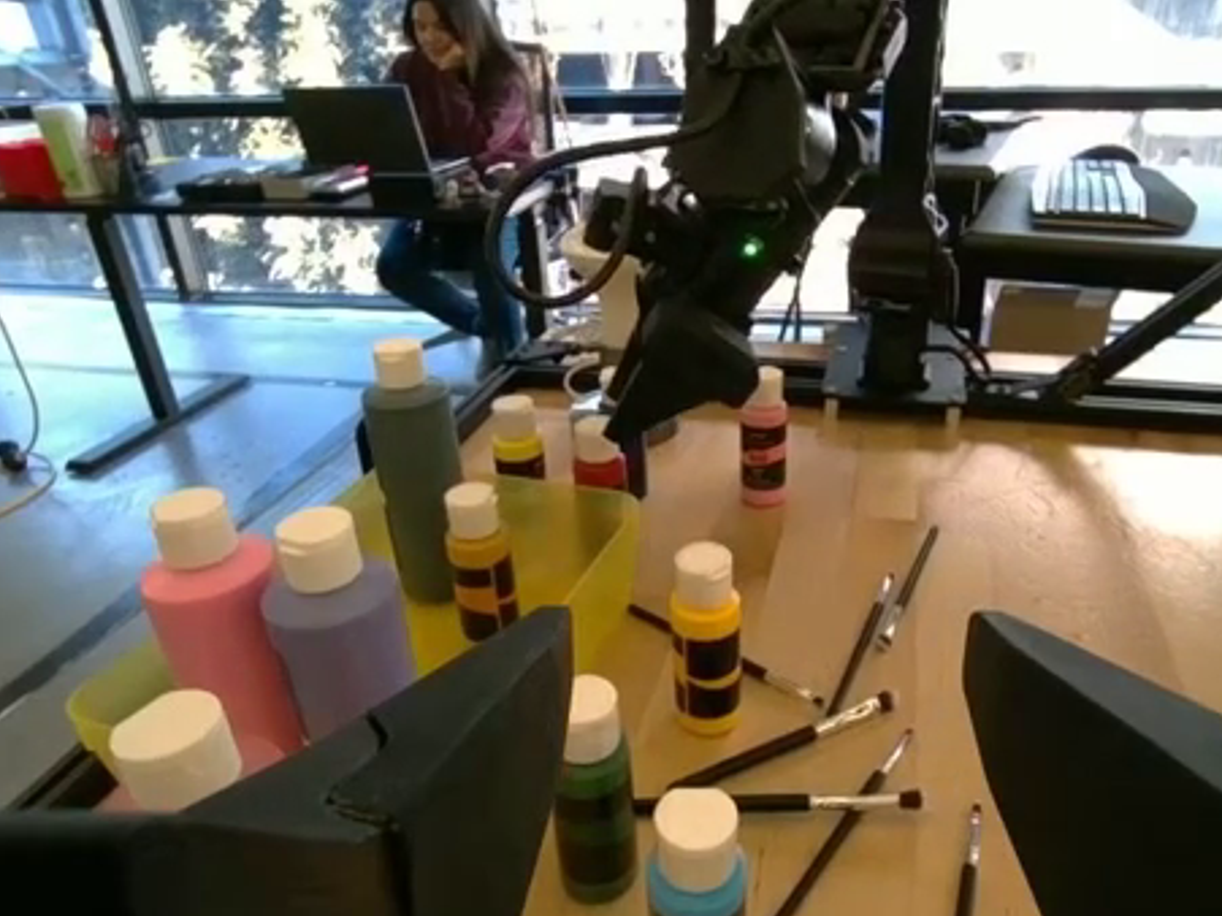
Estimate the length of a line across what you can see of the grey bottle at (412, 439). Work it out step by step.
Real size: about 16.5 cm
Endpoints: (396, 341), (439, 603)
Size in pixels = sqrt((439 - 396)^2 + (603 - 341)^2) = 266 px
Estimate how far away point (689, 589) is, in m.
0.413
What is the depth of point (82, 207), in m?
2.106
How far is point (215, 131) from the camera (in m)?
3.442
